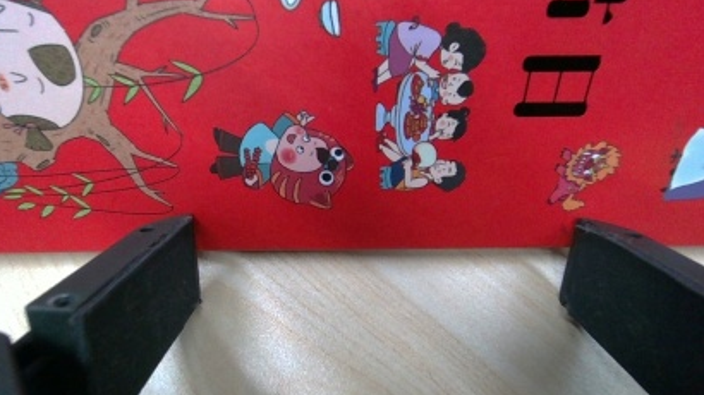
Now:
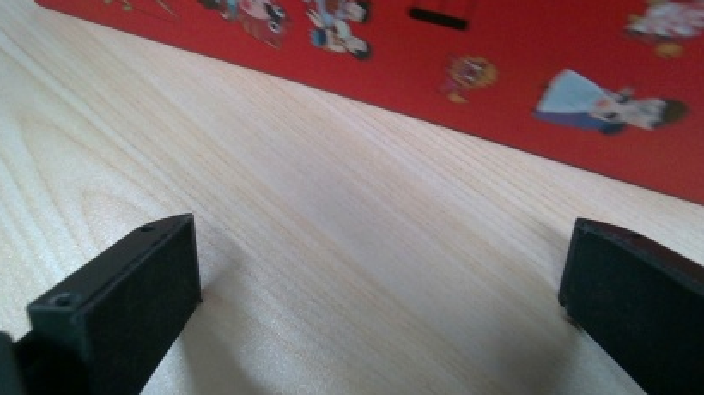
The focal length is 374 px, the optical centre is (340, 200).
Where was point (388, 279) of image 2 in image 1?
[391, 269]
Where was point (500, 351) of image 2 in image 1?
[501, 342]
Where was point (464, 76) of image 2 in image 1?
moved
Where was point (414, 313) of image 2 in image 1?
[416, 303]
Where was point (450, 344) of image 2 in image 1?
[451, 334]
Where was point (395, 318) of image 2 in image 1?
[397, 308]
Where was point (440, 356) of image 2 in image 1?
[441, 346]
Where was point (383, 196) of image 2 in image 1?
hidden
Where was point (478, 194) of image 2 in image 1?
hidden
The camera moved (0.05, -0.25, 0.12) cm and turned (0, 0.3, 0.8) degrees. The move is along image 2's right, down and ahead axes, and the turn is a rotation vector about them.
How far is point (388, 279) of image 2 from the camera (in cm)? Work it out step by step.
In image 1: (391, 269)
Lens distortion: small
Without the rotation = (391, 269) rotated by (0, -0.3, -0.8) degrees = (390, 268)
Shift in y = 268 - 279 = -11 px
Pixels from centre = 268 - 200 = 68 px
Depth = (focal length · move down - pixels from centre · move ahead) / shift = (374 · (-0.25) - 68 · 0.12) / (-11) = (-93.5 - 8.16) / (-11) = -101.66 / (-11) = 9.2 cm
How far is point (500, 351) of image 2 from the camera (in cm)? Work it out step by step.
In image 1: (501, 342)
Lens distortion: small
Without the rotation = (501, 342) rotated by (0, -0.3, -0.8) degrees = (501, 339)
Shift in y = 339 - 351 = -12 px
Pixels from centre = 339 - 200 = 139 px
Depth = (focal length · move down - pixels from centre · move ahead) / shift = (374 · (-0.25) - 139 · 0.12) / (-12) = (-93.5 - 16.68) / (-12) = -110.18 / (-12) = 9.2 cm
